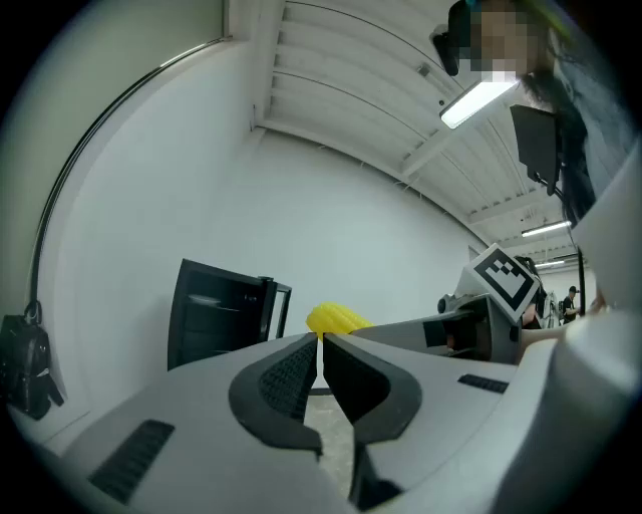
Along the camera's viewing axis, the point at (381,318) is 154 cm out.
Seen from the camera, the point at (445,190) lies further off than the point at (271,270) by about 73 cm.
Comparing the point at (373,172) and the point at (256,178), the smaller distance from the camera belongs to the point at (256,178).
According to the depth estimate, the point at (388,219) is 179 cm from the camera.
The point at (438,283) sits 192 cm from the camera.
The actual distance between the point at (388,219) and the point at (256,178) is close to 161 cm.
